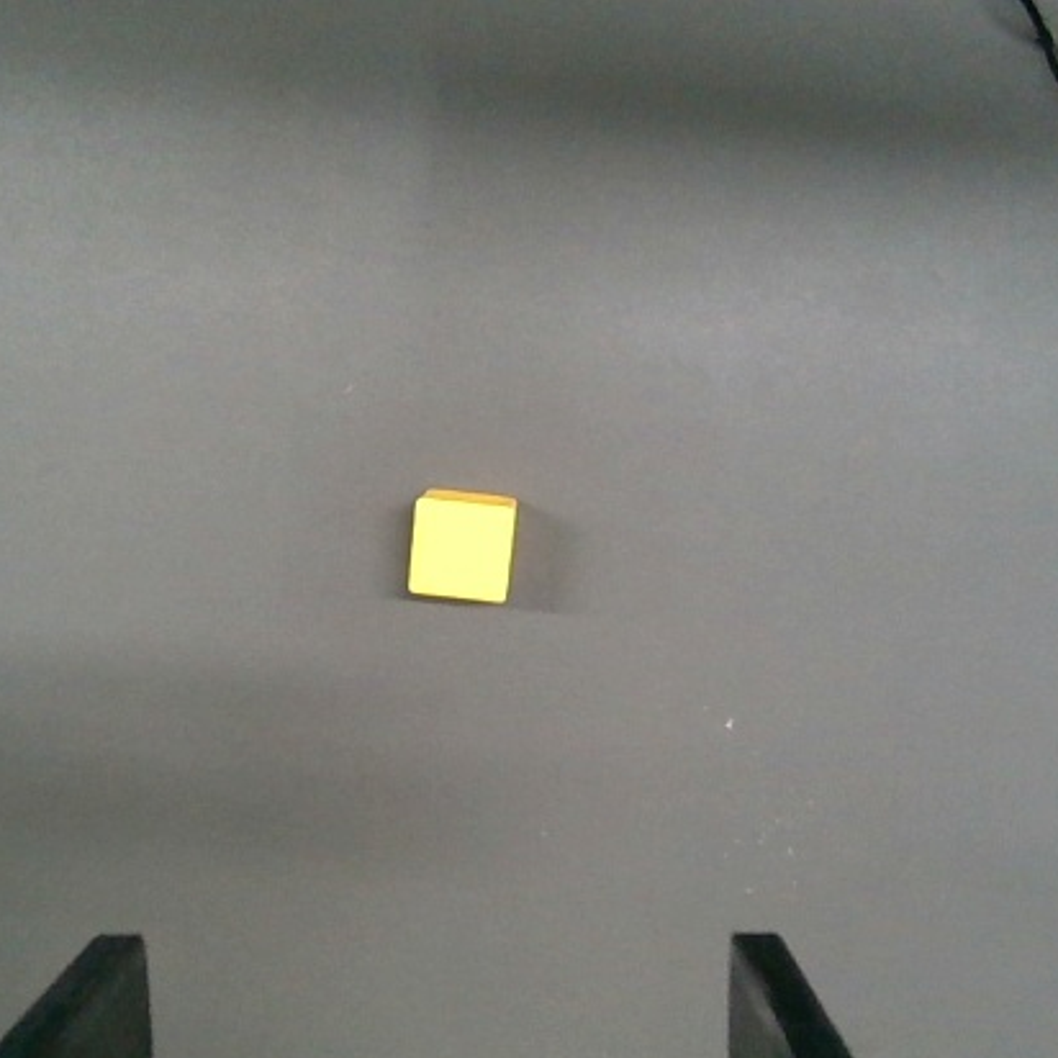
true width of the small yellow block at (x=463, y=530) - 0.050m
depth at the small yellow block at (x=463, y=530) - 0.507m
